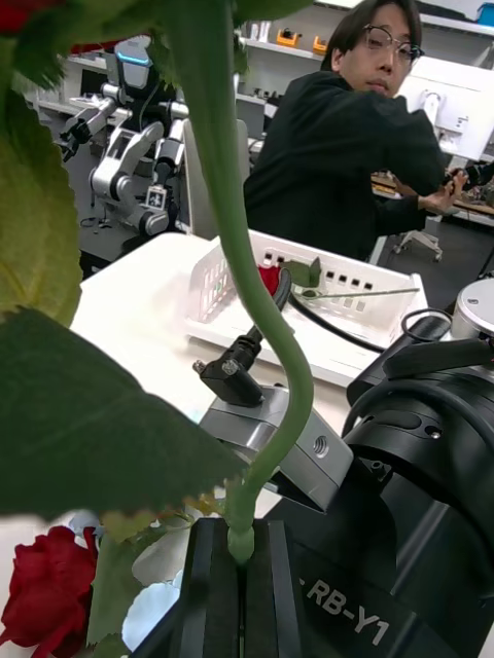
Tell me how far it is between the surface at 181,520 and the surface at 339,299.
It's about 54.1 centimetres.
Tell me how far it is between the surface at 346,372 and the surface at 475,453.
It's about 40.9 centimetres.
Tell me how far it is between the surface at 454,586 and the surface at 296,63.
It's about 615.8 centimetres.
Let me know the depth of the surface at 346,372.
About 57.6 centimetres.
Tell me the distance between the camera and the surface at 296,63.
Close to 515.1 centimetres.
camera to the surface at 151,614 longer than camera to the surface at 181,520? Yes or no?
No.
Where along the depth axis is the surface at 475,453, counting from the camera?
The depth is 17.0 centimetres.
